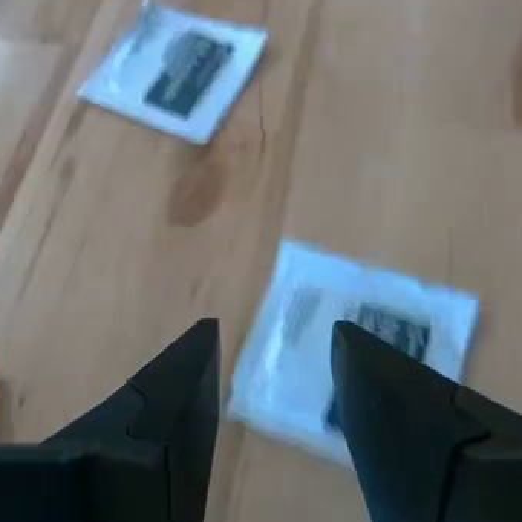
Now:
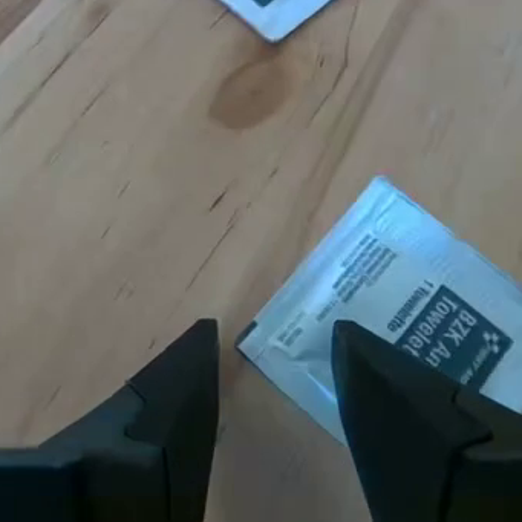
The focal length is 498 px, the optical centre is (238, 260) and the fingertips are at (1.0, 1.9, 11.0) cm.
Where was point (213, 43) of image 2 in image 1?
[158, 163]
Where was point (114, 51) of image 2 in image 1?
[86, 196]
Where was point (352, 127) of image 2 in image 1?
[283, 191]
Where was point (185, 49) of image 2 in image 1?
[138, 175]
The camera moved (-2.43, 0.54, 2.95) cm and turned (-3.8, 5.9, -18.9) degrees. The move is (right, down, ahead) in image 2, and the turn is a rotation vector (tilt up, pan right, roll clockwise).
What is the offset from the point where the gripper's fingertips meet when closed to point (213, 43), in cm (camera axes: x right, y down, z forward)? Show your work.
Match in image 1: (158, 163)
Lens distortion: small
With the camera's turn undone = (158, 163) rotated by (3.8, -5.9, 18.9) degrees = (146, 96)
Parallax in x = 146 − 213 = -67 px
Pixels from centre = 146 − 238 = -92 px
Depth = (focal length × move right − pixels from centre × move ahead) / parallax = (498 × (-2.43) − (-92) × 2.95) / (-67) = (-1210.14 − (-271.4)) / (-67) = -938.74 / (-67) = 14.0 cm
Right of the camera = (x − centre x) × depth / focal length = (213 − 238) × 14.0 / 498 = -0.7 cm
Down from the camera = (y − centre y) × depth / focal length = (43 − 260) × 14.0 / 498 = -6.1 cm
From the fingertips = (right, down, depth) − fingertips = (-0.7, -6.1, 14.0) − (1.0, 1.9, 11.0) = (-1.7, -8.0, 3.0) cm
Between the fingers? no
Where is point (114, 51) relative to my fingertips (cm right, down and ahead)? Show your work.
Match in image 1: (86, 196)
Lens distortion: small
With the camera's turn undone = (86, 196) rotated by (3.8, -5.9, 18.9) degrees = (63, 103)
Parallax in y = 103 − 51 = 52 px
Pixels from centre = 103 − 260 = -157 px
Depth = (focal length × move down − pixels from centre × move ahead) / parallax = (498 × 0.54 − (-157) × 2.95) / 52 = (268.92 − (-463.15)) / 52 = 732.07 / 52 = 14.1 cm
Right of the camera = (x − centre x) × depth / focal length = (114 − 238) × 14.1 / 498 = -3.5 cm
Down from the camera = (y − centre y) × depth / focal length = (51 − 260) × 14.1 / 498 = -5.9 cm
From the fingertips = (right, down, depth) − fingertips = (-3.5, -5.9, 14.1) − (1.0, 1.9, 11.0) = (-4.5, -7.8, 3.1) cm
Between the fingers? no
